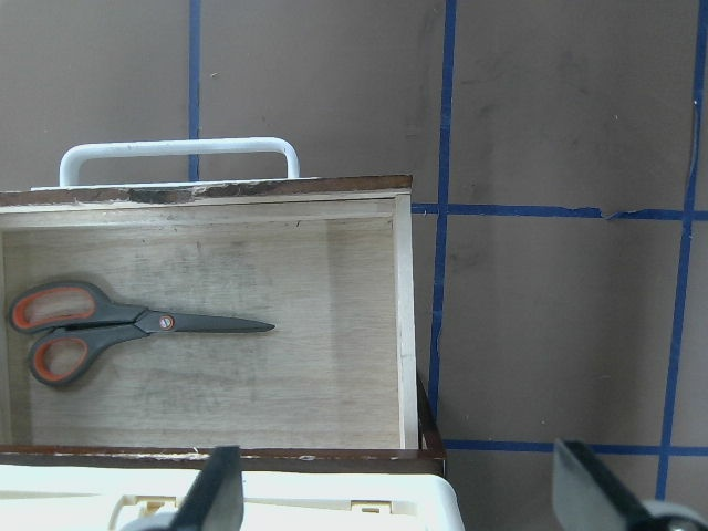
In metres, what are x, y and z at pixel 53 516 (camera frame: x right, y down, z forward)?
(-0.155, 0.127, 0.262)

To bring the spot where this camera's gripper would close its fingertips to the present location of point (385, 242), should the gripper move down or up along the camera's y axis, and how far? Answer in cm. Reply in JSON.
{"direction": "up", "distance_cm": 7.6}

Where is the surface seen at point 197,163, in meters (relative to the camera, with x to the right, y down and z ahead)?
(-0.152, -0.101, 0.495)

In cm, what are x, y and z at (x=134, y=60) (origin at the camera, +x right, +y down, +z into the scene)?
(-20.9, -19.6, 48.5)

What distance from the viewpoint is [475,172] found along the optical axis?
1.601 ft

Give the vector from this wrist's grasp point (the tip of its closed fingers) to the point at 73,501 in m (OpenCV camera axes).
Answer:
(-0.162, 0.067, 0.111)

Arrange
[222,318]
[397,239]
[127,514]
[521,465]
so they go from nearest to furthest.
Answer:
[127,514]
[397,239]
[222,318]
[521,465]

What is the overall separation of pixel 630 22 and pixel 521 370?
34.0 centimetres

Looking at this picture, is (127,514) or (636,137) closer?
(127,514)

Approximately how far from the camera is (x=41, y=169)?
0.499 metres

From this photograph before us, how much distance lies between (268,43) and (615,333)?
0.433 metres

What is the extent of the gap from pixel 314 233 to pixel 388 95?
0.588 feet

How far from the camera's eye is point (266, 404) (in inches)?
15.23

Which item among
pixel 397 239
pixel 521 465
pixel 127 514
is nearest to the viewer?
pixel 127 514

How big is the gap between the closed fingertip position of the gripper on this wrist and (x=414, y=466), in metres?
0.156

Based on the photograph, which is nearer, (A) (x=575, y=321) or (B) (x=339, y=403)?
(B) (x=339, y=403)

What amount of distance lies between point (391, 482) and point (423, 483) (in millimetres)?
18

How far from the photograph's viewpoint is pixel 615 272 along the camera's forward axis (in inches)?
19.47

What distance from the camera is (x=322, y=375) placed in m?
0.385

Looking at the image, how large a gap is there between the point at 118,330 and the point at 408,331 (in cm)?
21.4

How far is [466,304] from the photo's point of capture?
0.501 meters

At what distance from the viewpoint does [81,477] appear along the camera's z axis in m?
0.293

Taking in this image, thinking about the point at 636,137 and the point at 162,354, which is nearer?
the point at 162,354

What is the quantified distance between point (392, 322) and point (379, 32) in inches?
10.88

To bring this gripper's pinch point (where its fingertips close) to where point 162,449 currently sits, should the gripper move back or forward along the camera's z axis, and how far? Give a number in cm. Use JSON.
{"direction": "forward", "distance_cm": 15.0}

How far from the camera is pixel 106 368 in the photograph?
15.33 inches

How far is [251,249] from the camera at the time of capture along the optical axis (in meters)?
0.387
